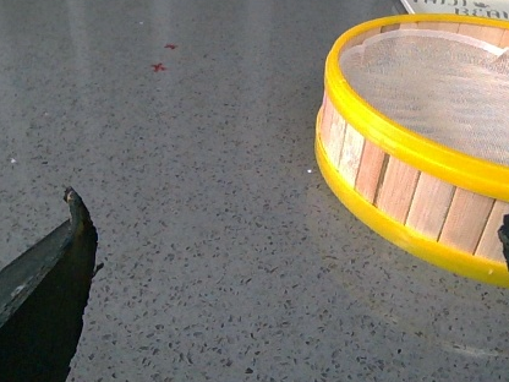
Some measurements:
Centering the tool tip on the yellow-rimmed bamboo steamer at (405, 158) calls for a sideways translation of 6.7cm to the right.
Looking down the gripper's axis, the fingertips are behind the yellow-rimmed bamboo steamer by 12.2cm.
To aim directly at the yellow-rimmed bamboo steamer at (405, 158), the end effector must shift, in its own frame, down.
